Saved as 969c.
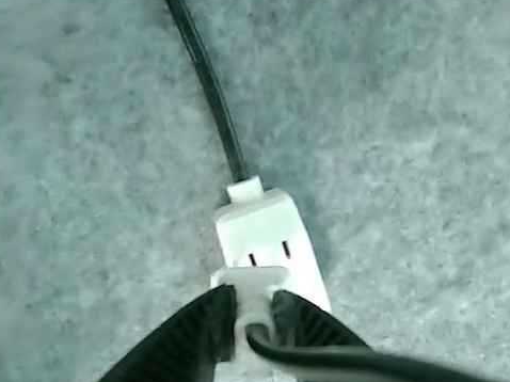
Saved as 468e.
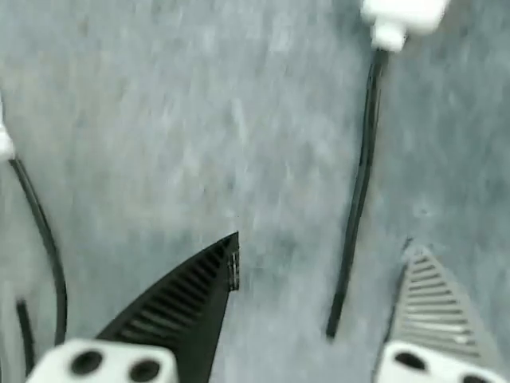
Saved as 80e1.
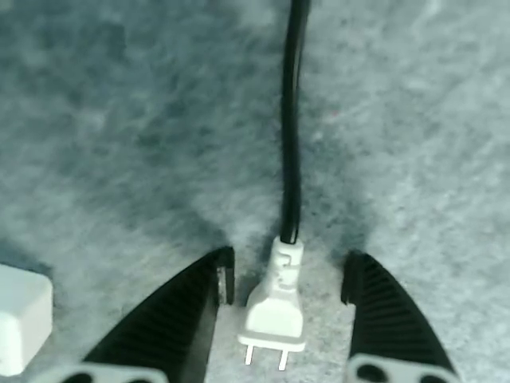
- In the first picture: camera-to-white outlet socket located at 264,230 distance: 6.3 inches
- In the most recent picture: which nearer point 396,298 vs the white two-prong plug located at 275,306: point 396,298
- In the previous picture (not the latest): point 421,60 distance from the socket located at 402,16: 0.7 inches
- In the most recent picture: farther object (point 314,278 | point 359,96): point 314,278
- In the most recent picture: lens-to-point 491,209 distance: 4.4 inches
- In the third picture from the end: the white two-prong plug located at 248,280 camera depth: 5.3 inches
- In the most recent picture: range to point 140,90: 3.8 inches
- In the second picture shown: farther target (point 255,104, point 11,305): point 11,305
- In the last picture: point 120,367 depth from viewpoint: 3.0 inches
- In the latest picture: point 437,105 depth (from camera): 3.8 inches
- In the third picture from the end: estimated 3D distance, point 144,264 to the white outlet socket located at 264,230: 1.8 inches
